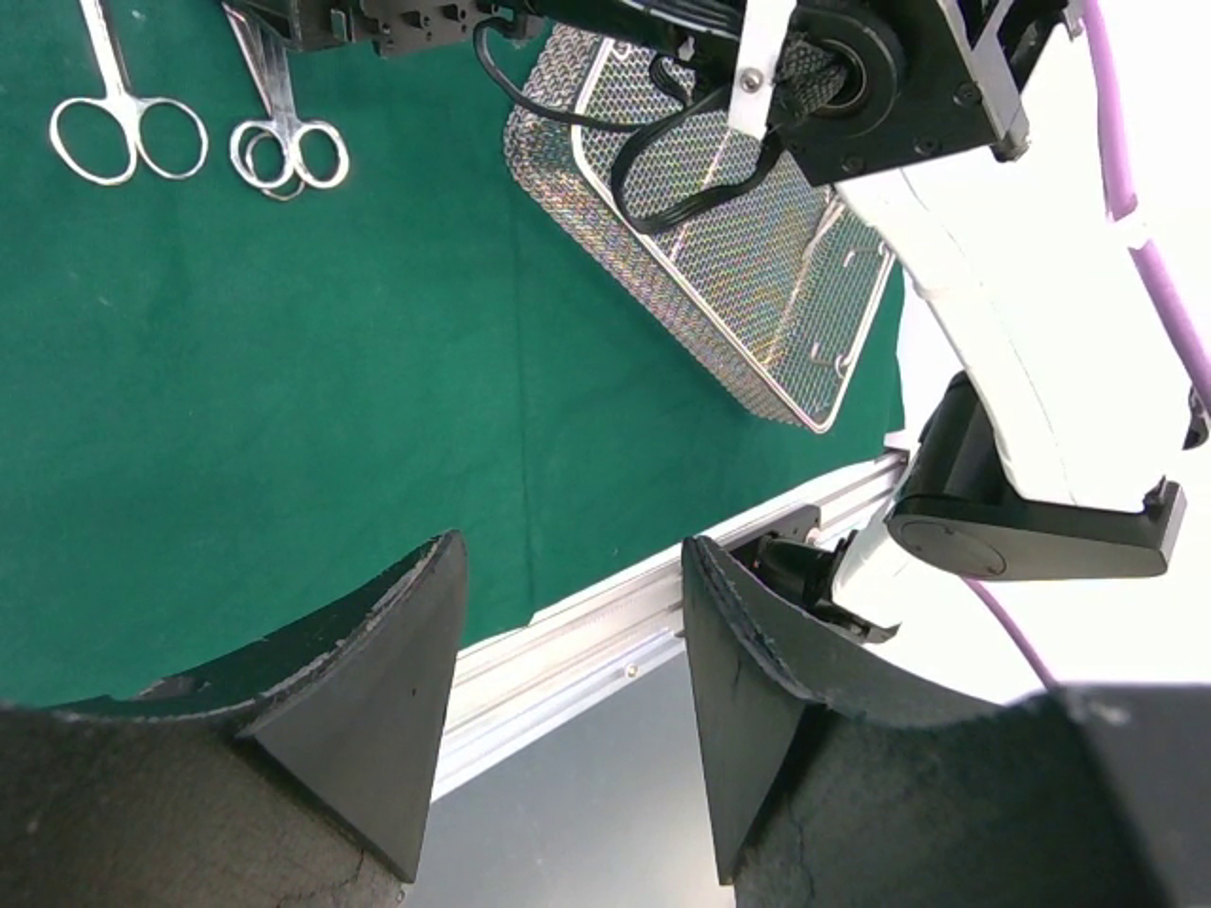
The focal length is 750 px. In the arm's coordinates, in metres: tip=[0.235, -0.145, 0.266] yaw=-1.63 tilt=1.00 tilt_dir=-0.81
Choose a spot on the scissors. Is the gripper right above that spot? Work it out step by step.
Scissors: at (120, 103)
Going straight down, the gripper lands at: (179, 412)
Offset right in the picture ~ -0.008 m
Offset up in the picture ~ 0.123 m
Picture right, in the arm's axes = (cos(yaw), sin(yaw)) = (cos(-1.63), sin(-1.63)) = (-0.059, -0.998)
Picture up, in the arm's axes = (-sin(yaw), cos(yaw)) = (0.998, -0.059)
Move = offset right * picture right + offset up * picture up = -0.008 * (-0.059, -0.998) + 0.123 * (0.998, -0.059) = (0.123, 0.001) m
Goal = tip + move = (0.235, -0.145) + (0.123, 0.001) = (0.358, -0.144) m
Length of the move = sqrt(0.123**2 + 0.001**2) = 0.123 m
Lined up (within 0.02 m)? 0.123 >= 0.02, so no
